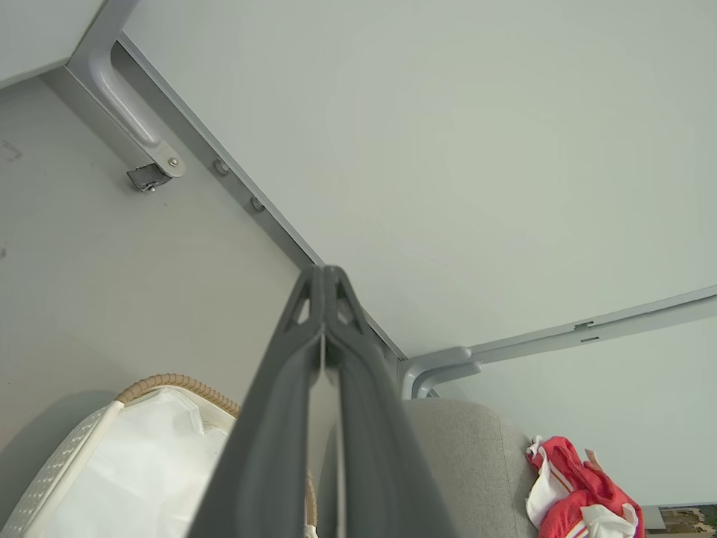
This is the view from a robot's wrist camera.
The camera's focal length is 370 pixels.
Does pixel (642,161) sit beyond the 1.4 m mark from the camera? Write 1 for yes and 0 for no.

0

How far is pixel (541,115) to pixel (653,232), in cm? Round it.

30 cm.

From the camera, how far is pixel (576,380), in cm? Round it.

97 cm.

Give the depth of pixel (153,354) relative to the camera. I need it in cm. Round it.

49 cm.

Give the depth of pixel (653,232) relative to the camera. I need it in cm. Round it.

66 cm.

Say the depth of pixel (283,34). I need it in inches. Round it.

20 in.

